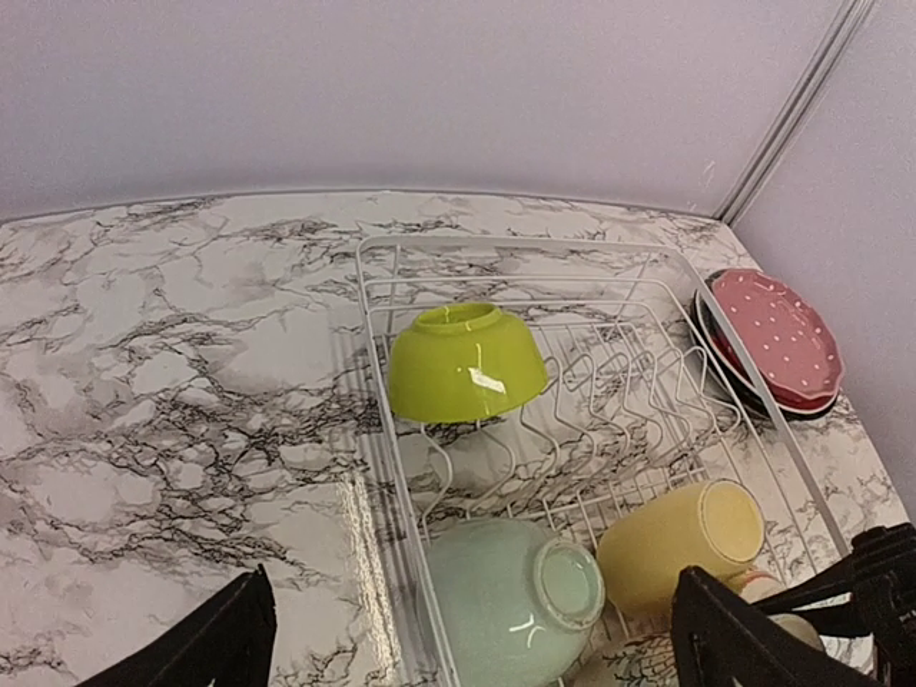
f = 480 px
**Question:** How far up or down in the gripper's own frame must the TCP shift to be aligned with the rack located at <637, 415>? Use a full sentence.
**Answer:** In the gripper frame, the vertical correction needed to align with the rack located at <637, 415> is 0.151 meters down.

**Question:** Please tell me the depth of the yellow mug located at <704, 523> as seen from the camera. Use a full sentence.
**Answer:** The distance between the camera and the yellow mug located at <704, 523> comes out to 0.238 meters.

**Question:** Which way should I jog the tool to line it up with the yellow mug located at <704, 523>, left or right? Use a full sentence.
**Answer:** For alignment with the yellow mug located at <704, 523>, the direction of travel is right.

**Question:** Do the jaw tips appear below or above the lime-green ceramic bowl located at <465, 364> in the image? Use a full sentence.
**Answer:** In the image, the jaw tips are below the lime-green ceramic bowl located at <465, 364>.

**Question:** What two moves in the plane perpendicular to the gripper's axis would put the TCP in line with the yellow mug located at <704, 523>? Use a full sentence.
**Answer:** To center the yellow mug located at <704, 523> on the tool axis, the gripper moves 0.132 meters right and 0.099 meters down.

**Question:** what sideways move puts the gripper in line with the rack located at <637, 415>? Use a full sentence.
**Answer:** Laterally, the rack located at <637, 415> lies away from the gripper tips by 0.161 meters right.

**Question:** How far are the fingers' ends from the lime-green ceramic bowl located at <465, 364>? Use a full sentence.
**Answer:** Right now, the lime-green ceramic bowl located at <465, 364> is 0.198 meters from the gripper tips.

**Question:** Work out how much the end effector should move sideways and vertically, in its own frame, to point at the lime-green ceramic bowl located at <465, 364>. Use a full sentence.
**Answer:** The in-plane displacement from the gripper axis to the lime-green ceramic bowl located at <465, 364> amounts to 0.002 meters left and 0.038 meters down.

